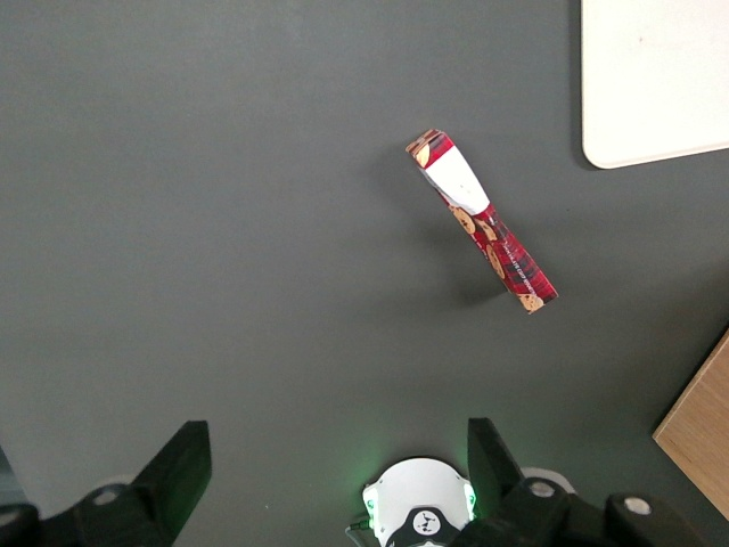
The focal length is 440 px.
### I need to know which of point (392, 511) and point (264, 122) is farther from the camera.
Point (392, 511)

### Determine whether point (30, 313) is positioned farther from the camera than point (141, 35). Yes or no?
Yes

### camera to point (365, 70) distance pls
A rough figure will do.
51 cm

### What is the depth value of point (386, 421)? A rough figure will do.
69 cm

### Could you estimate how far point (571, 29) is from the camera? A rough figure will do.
49 cm

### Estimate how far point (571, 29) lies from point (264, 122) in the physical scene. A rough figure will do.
37 cm

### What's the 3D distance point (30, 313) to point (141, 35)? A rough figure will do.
42 cm

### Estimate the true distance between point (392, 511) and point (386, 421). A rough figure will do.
13 cm

